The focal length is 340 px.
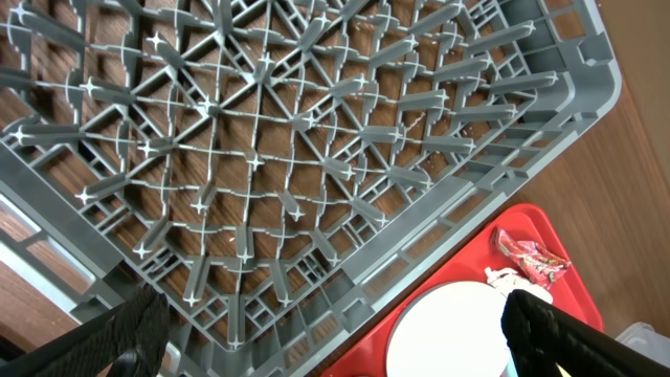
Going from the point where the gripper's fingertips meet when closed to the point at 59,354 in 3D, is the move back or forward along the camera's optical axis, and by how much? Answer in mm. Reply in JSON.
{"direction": "back", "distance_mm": 34}

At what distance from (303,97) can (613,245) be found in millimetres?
510

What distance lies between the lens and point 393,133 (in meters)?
0.309

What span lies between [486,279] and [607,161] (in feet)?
0.796

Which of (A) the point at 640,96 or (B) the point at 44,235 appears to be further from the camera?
(A) the point at 640,96

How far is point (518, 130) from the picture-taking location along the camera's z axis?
14.83 inches

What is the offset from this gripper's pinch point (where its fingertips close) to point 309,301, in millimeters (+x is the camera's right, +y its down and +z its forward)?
(-28, 88, 275)

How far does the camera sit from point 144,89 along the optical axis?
0.298 metres

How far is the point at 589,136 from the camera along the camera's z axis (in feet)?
1.494

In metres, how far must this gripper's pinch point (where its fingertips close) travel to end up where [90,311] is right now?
0.239

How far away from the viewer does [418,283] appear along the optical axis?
0.421 metres

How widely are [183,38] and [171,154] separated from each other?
105 millimetres

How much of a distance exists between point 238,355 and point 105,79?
0.295m

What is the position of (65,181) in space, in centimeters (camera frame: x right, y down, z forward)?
(-24.2, -0.7, 30.1)

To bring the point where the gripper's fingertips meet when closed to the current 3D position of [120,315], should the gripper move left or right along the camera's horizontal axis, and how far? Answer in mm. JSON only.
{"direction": "left", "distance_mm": 48}

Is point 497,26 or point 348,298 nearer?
point 348,298

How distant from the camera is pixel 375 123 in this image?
36.4 cm

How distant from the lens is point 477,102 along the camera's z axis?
0.392 meters

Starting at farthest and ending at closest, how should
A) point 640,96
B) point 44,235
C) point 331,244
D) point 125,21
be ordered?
point 640,96 → point 331,244 → point 125,21 → point 44,235

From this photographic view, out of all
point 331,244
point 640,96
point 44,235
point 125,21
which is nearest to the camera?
point 44,235

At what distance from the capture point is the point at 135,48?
0.296 m

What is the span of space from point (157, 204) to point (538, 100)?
431 millimetres

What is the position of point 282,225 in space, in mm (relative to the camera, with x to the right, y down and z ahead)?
(-56, 38, 359)

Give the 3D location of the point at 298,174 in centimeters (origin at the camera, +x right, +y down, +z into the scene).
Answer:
(-3.8, -1.6, 35.6)

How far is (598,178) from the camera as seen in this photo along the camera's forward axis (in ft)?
1.548

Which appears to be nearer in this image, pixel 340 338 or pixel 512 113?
pixel 340 338

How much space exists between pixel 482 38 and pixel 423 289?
292 mm
